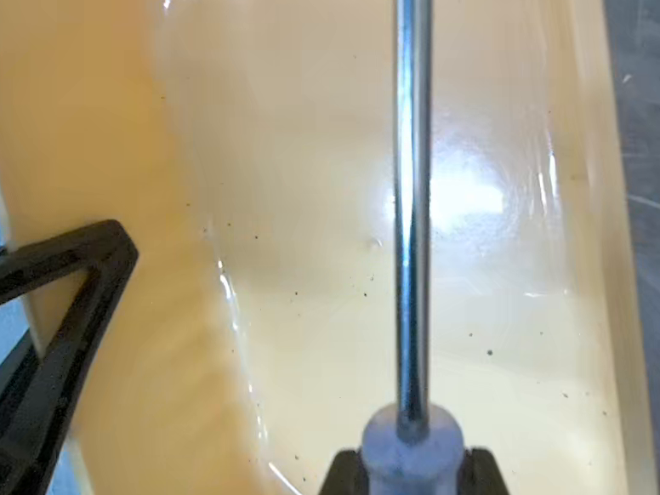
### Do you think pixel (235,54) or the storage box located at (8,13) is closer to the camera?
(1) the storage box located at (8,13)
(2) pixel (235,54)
1

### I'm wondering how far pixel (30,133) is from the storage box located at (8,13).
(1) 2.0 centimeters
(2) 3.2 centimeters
2

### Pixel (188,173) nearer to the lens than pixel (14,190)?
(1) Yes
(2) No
2

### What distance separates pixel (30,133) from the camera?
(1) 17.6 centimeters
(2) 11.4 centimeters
1

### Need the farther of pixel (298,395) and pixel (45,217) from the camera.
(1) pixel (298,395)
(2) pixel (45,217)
1

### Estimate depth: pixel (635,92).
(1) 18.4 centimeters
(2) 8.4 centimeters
1

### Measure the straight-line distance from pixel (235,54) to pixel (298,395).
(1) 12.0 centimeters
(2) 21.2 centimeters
1

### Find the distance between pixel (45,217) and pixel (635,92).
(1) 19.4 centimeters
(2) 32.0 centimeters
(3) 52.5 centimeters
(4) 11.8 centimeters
1

